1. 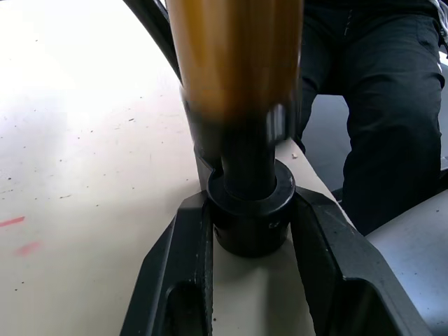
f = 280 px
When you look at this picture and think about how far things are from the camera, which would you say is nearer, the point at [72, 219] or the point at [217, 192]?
The point at [217, 192]
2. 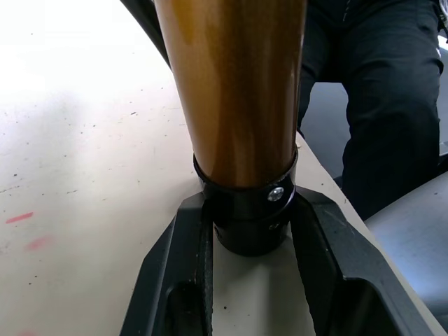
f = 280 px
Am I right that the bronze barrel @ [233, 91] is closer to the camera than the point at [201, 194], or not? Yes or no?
Yes
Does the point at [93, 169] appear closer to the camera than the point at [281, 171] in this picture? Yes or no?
No
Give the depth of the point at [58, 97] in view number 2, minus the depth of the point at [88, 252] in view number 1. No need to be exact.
7 centimetres
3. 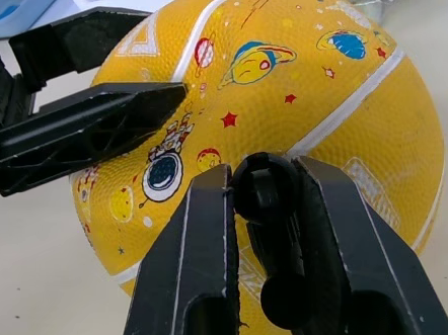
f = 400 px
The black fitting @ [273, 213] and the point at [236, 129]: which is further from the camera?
The point at [236, 129]
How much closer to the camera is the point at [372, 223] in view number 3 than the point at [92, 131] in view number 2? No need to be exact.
7 centimetres
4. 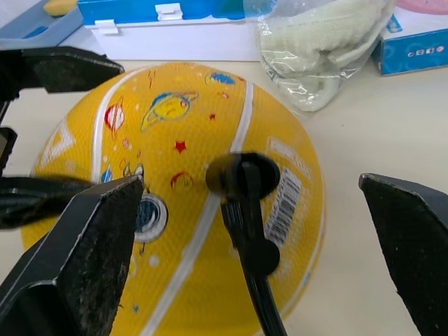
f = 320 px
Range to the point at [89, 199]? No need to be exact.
7 centimetres
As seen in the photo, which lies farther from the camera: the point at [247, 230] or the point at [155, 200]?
The point at [155, 200]
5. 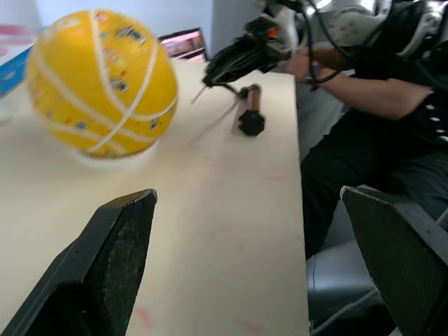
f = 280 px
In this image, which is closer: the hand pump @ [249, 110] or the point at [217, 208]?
The point at [217, 208]
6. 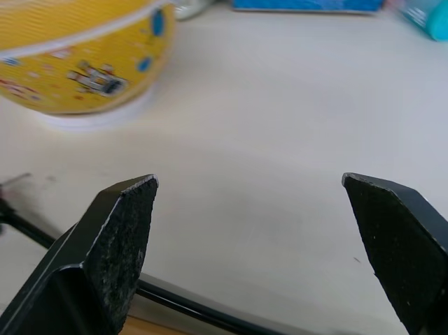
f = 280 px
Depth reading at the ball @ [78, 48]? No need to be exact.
16 centimetres
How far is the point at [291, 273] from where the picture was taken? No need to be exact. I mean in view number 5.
24 centimetres
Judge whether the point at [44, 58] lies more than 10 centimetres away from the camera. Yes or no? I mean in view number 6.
Yes
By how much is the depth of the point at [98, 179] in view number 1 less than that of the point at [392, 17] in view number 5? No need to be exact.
21 centimetres
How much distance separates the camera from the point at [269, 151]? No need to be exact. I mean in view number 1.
7 centimetres
